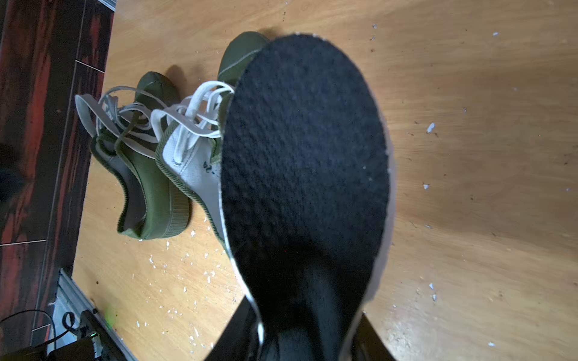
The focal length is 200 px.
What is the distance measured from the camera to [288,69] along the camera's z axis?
6.4 cm

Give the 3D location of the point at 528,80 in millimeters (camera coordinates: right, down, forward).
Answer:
(161, -63, 137)

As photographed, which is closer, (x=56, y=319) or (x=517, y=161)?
(x=517, y=161)

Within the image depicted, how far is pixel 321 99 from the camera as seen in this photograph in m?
0.061

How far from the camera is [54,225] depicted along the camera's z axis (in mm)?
572

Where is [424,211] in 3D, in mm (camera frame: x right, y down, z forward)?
(106, 24, 161)

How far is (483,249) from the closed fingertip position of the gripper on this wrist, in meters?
0.142

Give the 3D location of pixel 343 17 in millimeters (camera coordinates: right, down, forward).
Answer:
(54, -155, 208)

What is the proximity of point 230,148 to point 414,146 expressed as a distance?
15.9cm

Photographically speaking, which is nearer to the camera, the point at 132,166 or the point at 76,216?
the point at 132,166

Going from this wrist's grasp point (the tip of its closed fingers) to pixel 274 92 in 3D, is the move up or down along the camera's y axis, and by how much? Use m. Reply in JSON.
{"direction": "up", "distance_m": 0.077}

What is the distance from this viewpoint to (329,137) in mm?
61

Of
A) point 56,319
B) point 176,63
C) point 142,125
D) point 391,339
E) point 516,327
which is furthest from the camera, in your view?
point 56,319

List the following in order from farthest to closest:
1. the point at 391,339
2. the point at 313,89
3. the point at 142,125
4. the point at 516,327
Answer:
the point at 142,125, the point at 391,339, the point at 516,327, the point at 313,89

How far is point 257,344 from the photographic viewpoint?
6.9 centimetres

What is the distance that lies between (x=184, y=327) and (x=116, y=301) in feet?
0.734

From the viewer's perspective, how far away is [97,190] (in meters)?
0.495

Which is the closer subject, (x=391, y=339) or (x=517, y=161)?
(x=517, y=161)

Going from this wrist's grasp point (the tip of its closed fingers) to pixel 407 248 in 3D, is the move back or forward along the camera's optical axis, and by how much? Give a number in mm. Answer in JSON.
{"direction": "forward", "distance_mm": 69}

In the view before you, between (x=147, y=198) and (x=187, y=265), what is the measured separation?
10.8 cm

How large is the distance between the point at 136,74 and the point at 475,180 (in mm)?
593

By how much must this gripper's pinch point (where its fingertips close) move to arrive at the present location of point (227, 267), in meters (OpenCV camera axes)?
(-0.083, 0.056, 0.166)

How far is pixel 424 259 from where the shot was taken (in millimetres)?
158

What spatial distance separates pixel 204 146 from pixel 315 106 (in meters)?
0.166

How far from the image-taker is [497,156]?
142mm

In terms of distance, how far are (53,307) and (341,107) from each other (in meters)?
0.922

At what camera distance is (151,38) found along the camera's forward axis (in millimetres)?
418
